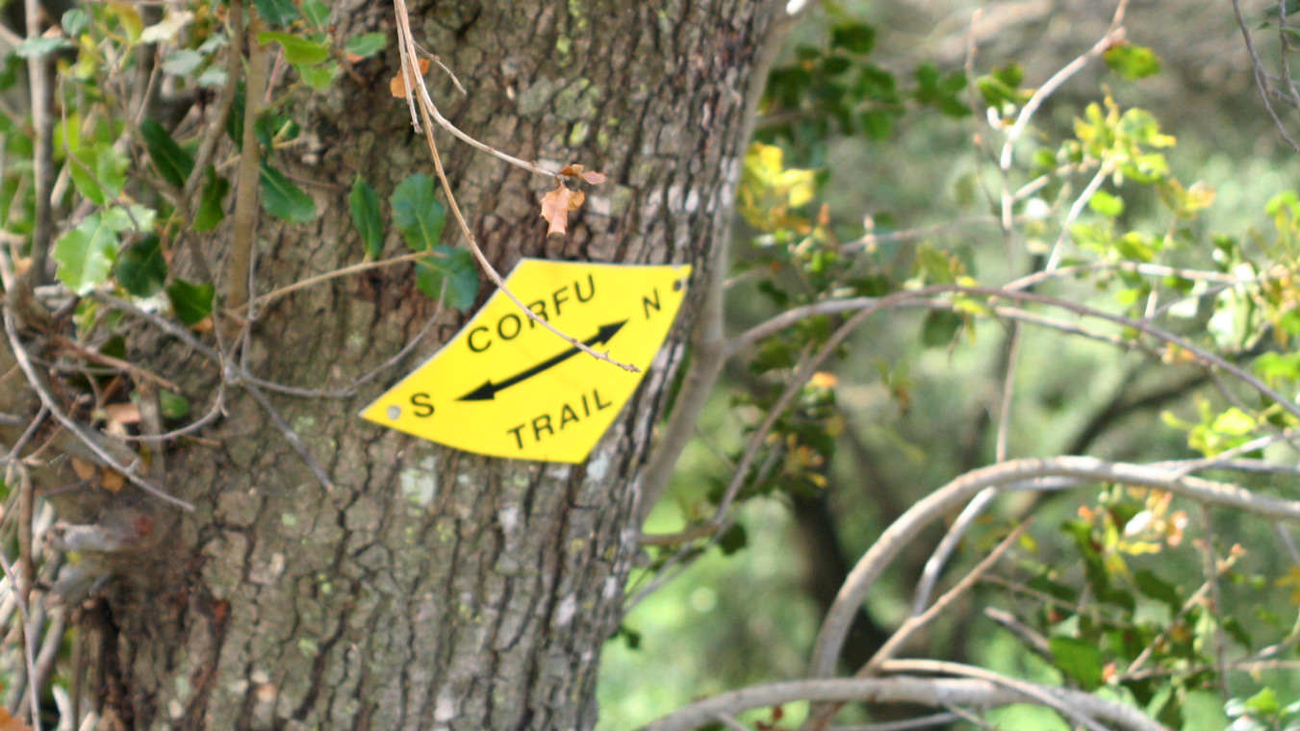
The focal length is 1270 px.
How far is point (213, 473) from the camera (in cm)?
66.0
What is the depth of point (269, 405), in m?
0.631
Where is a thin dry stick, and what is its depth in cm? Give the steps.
Location: (335, 275)
Edges: (250, 301), (427, 251)
Apparent size = sqrt((427 - 250)^2 + (301 - 251)^2) = 184 px
Real size: about 8.5 cm
Depth = focal length * real size / apparent size = 1270 * 8.5 / 184 = 58.7 cm
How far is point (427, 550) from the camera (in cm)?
65.8
